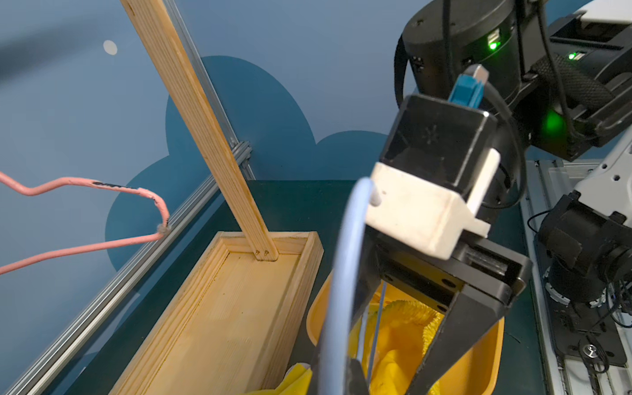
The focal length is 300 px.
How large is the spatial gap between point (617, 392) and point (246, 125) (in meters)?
0.852

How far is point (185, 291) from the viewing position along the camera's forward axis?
1.804 ft

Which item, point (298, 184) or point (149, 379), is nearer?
point (149, 379)

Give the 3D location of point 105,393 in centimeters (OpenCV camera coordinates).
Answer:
(-33.5, 29.2, 49.5)

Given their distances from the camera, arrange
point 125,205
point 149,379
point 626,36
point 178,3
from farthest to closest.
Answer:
point 178,3 > point 125,205 > point 149,379 > point 626,36

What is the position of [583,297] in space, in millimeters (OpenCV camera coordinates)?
(344, 119, 360)

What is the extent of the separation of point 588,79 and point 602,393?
1.146 ft

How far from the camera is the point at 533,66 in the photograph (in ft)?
0.537

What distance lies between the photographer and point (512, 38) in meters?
0.149

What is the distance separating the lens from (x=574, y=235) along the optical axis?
0.334m

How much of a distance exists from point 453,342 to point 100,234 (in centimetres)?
63.7

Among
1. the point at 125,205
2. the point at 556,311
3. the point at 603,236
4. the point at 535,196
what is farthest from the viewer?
the point at 125,205

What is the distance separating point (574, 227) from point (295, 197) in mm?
542

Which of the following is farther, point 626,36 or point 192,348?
point 192,348

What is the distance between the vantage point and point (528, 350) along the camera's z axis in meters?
0.373

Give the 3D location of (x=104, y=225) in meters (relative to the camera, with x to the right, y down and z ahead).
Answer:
(-0.392, 0.048, 0.581)

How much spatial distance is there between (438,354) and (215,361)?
43.4cm

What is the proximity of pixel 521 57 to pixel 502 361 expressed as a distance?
37.0 centimetres

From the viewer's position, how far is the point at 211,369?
470 millimetres

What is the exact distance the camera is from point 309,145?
804mm

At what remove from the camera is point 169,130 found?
0.694 meters

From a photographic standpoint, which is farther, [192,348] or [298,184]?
[298,184]

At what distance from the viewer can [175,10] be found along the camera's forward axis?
700mm
